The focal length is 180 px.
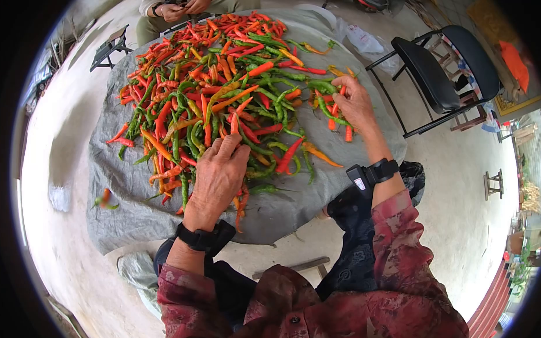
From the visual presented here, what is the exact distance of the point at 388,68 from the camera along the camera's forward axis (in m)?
0.960

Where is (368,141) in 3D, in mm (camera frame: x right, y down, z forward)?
(169, -49, 275)

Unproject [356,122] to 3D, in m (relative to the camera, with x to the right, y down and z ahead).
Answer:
(0.146, -0.082, 0.275)

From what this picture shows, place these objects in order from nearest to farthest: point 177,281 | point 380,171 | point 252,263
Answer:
point 177,281
point 380,171
point 252,263

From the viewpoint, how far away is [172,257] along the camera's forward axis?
224mm

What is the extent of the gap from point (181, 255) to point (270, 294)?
235 mm

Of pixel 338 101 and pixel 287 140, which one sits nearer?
pixel 338 101

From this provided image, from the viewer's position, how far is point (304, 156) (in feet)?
1.198

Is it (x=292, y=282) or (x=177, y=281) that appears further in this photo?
(x=292, y=282)

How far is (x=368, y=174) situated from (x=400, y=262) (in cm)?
17.0

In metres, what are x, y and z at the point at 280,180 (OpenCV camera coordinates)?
(0.019, 0.023, 0.353)

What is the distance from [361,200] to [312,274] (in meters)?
0.504

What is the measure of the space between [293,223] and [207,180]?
189 millimetres

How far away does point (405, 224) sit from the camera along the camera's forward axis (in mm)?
229

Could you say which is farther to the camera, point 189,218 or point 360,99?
point 360,99

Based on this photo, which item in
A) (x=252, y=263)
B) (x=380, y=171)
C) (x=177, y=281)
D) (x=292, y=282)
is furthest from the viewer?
(x=252, y=263)

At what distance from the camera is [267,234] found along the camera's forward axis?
33.1 cm

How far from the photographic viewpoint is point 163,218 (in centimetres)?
29.5

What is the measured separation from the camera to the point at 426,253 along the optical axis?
17.0 centimetres

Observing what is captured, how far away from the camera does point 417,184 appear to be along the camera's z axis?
68.1 centimetres

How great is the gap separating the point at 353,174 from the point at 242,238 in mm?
243

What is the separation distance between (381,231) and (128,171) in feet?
1.853

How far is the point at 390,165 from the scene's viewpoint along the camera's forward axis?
0.831 feet
